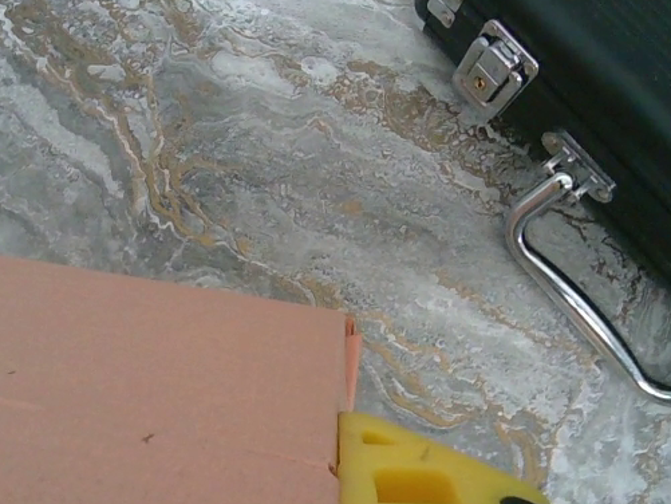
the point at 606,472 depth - 21 cm.
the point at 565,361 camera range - 22 cm.
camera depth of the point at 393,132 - 23 cm.
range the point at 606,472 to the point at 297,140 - 19 cm.
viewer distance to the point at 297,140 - 23 cm.
